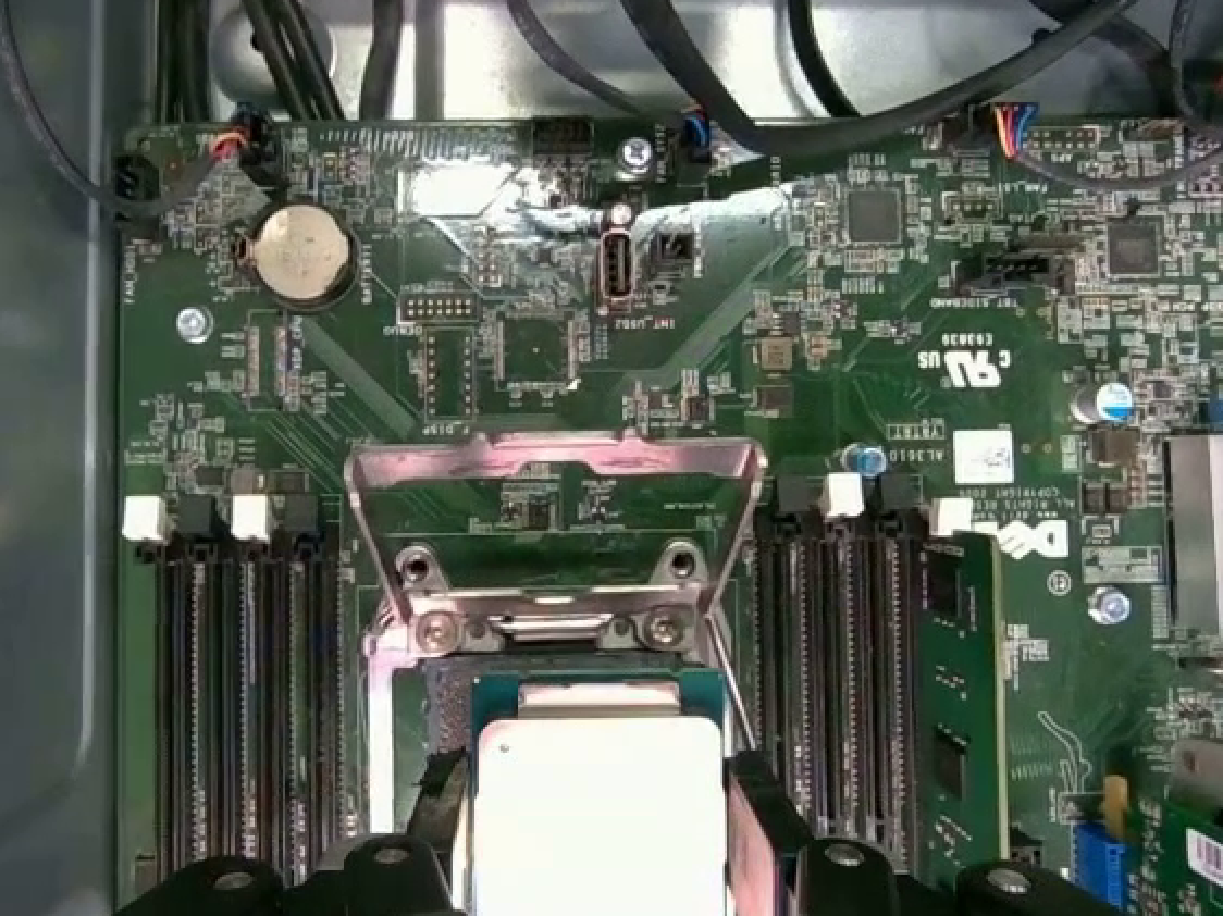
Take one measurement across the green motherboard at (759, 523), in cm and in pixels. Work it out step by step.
Physical size ≈ 21.5 cm
Edges: (133, 513), (1167, 531)
Apparent size = √((1167 − 133)² + (531 − 513)²) = 1034 px
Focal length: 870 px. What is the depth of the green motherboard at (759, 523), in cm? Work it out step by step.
Distance from the camera = focal length × physical size / apparent size = 870 × 21.5 / 1034 = 18.1 cm
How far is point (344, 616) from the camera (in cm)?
17.9
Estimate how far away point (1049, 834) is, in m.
0.18
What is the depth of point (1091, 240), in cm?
18.9
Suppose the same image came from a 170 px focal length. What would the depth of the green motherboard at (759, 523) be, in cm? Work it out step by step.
Distance from the camera = focal length × physical size / apparent size = 170 × 21.5 / 1034 = 3.5 cm
